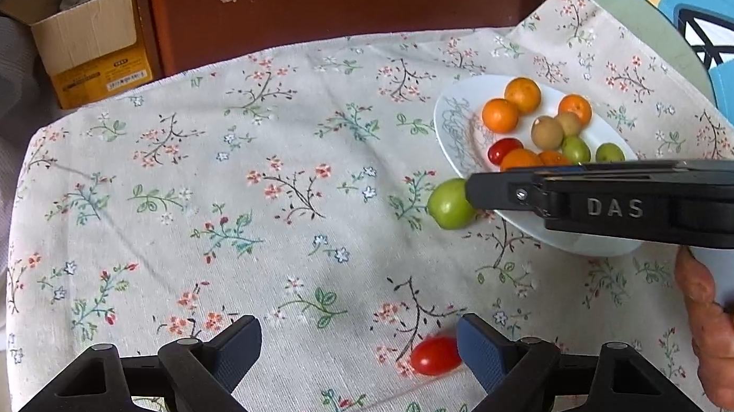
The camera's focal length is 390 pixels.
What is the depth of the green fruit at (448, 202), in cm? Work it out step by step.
True span ≈ 2.9 cm
Endpoints: (441, 183), (458, 228)
Span in the image = √((458 − 441)² + (228 − 183)²) = 48 px
Distance = focal length × true span ÷ span in the image = 390 × 2.9 ÷ 48 = 23.6 cm
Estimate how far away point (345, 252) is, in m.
0.223
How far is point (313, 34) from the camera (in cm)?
33.0
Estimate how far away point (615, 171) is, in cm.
12.4
